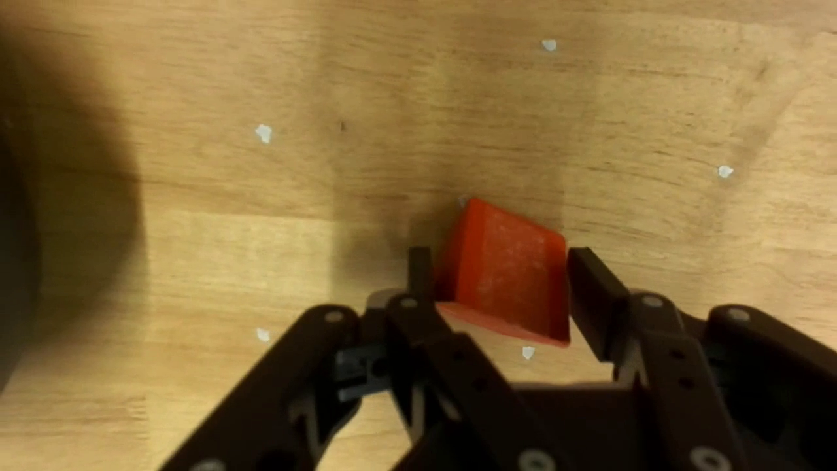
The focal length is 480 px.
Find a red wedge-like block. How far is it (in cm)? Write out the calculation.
Pixel: (516, 271)
Endpoints: (445, 249), (568, 298)
Size in pixels = sqrt((568 - 445)^2 + (298 - 249)^2) = 132 px
Real size: about 4.5 cm
Depth = focal length * real size / size in pixels = 480 * 4.5 / 132 = 16.4 cm
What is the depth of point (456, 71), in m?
0.155
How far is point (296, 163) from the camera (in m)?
0.162
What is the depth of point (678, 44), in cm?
15.8
